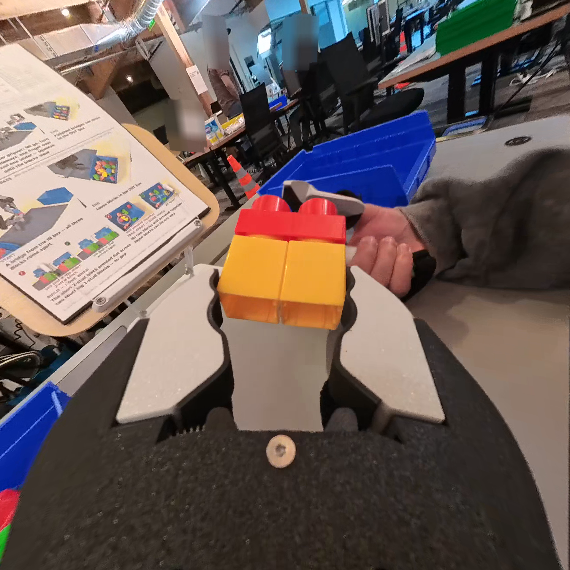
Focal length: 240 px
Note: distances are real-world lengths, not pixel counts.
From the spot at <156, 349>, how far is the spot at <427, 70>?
1.797 meters.

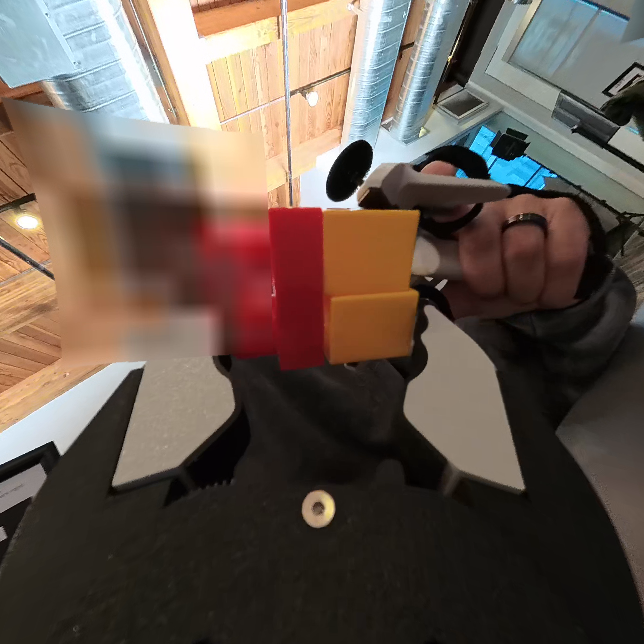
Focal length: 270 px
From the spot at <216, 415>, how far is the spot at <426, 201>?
0.133 meters.

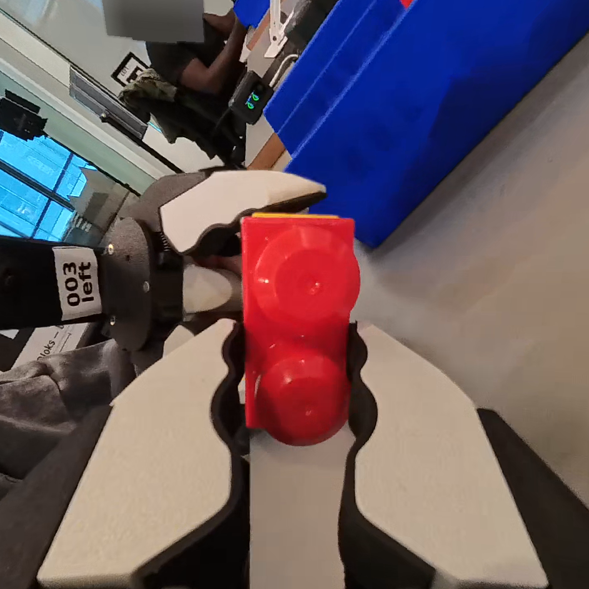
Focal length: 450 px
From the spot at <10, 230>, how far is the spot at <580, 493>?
5.644 meters.

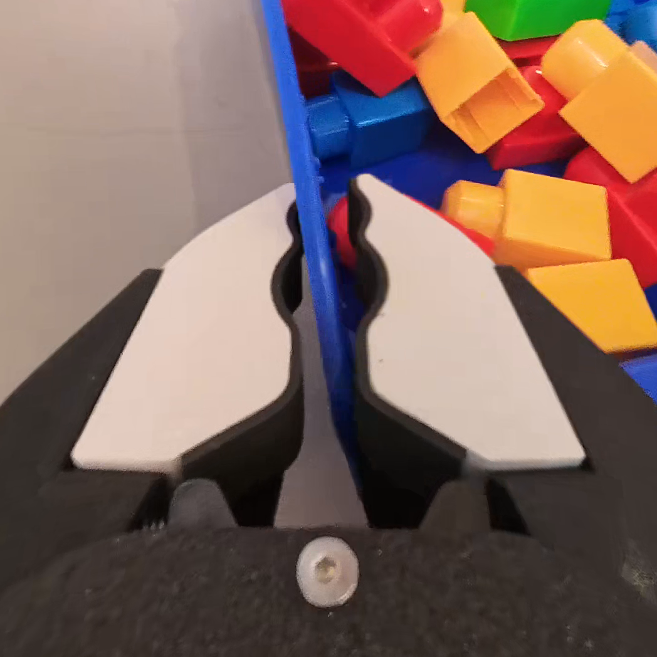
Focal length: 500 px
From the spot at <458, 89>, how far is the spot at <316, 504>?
0.156 meters.

